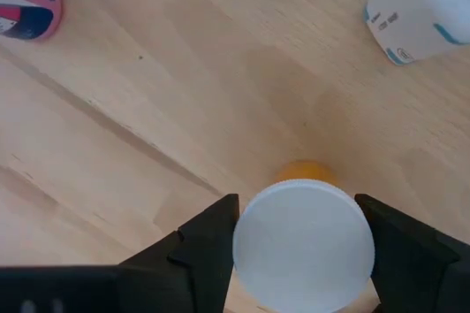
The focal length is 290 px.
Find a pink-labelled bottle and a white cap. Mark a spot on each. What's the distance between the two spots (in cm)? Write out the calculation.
Pink-labelled bottle: at (26, 13), depth ≈ 12.8 cm
White cap: at (305, 247), depth ≈ 8.6 cm
Gap in the image plane ≈ 15.2 cm
Depth gap = 12.8 − 8.6 = 4.2 cm
Distance = √(gap in the image plane² + depth gap²) = √(15.2² + 4.2²) = 15.8 cm
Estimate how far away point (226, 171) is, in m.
0.157
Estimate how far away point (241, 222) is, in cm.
8.8
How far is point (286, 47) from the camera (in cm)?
14.3
